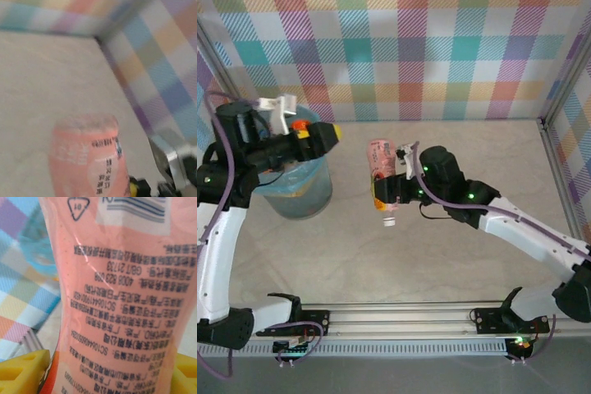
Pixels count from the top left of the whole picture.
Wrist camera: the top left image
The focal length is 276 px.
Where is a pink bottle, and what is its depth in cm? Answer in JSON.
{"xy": [91, 177], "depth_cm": 20.8}
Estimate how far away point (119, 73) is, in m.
1.031
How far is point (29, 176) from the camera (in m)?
0.557
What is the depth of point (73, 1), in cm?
80.4
